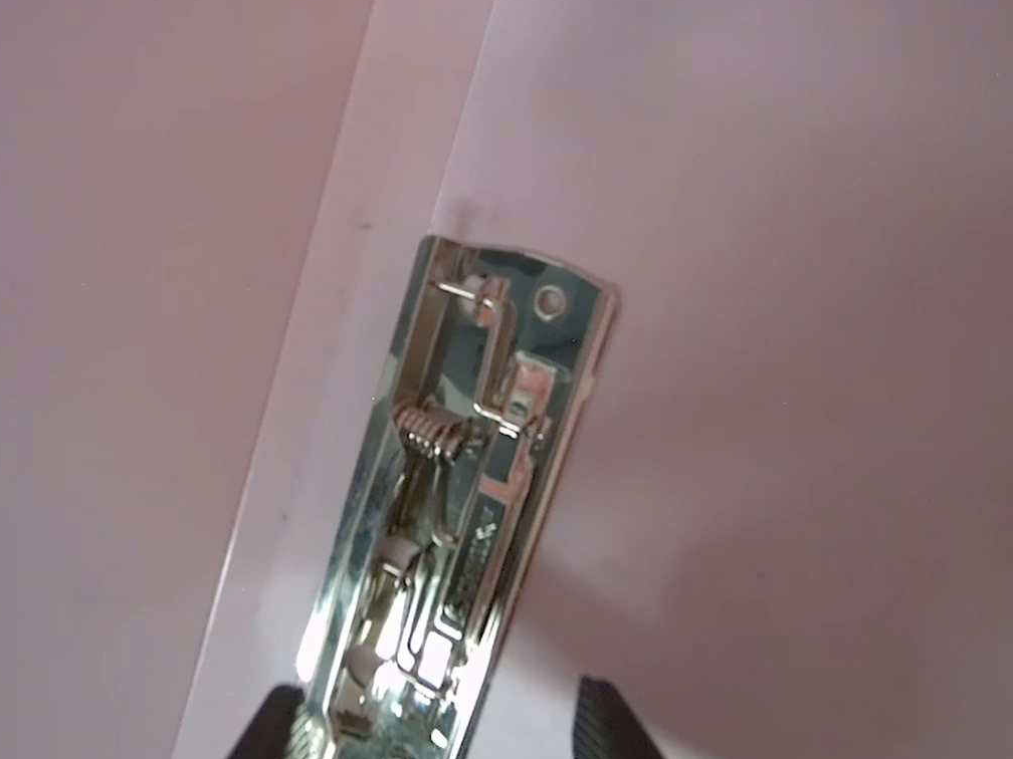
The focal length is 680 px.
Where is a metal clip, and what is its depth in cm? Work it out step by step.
Pixel: (503, 319)
Edges: (345, 508), (527, 562)
Span in pixels = √((527 − 345)² + (562 − 508)²) = 190 px
Physical span ≈ 3.3 cm
Depth = focal length × physical span ÷ span in pixels = 680 × 3.3 ÷ 190 = 11.8 cm
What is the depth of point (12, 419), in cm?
16.0
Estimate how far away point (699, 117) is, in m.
0.103
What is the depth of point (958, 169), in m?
0.092
